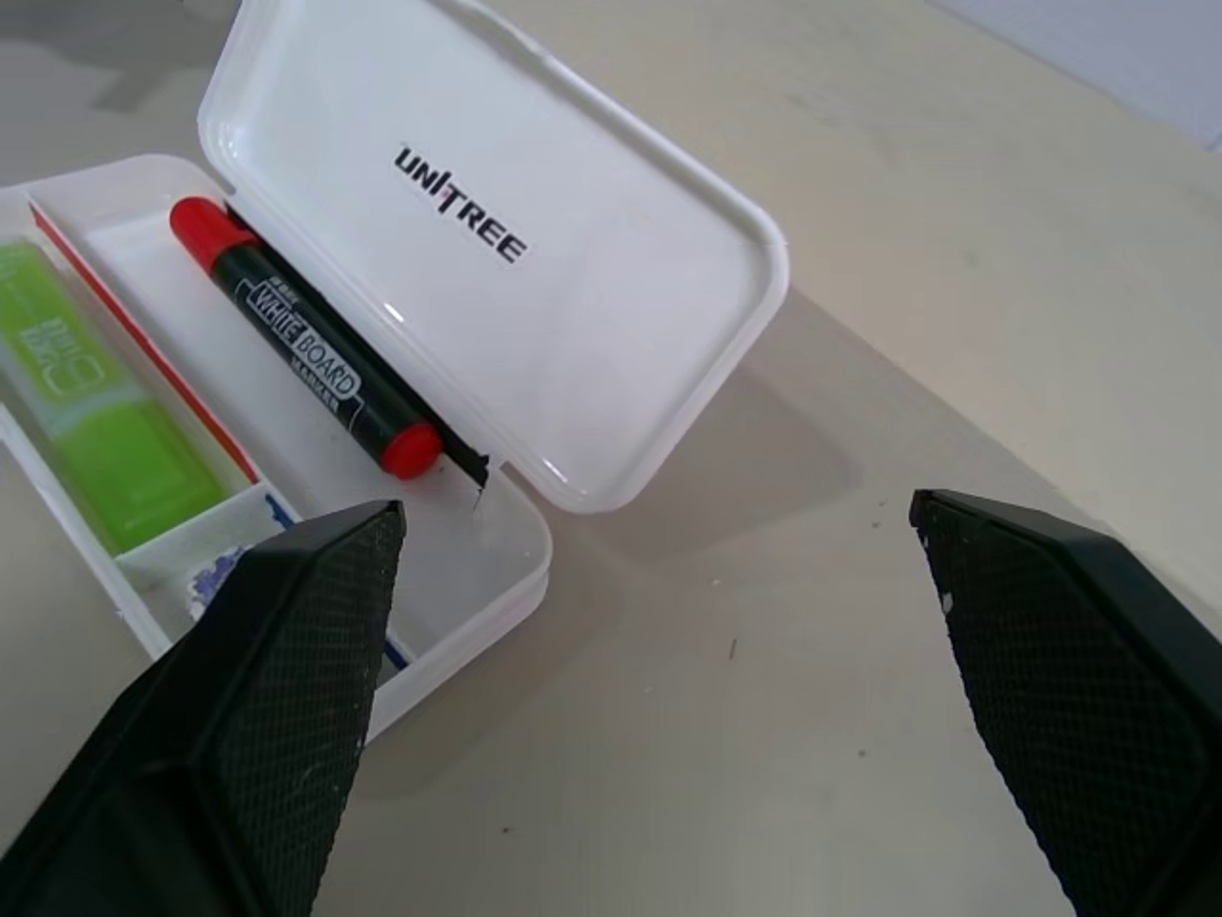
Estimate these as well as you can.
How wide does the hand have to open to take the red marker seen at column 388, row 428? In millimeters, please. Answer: 17 millimeters
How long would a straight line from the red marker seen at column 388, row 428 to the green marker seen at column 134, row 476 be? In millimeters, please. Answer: 64 millimeters
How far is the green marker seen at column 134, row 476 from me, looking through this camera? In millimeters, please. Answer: 191 millimeters
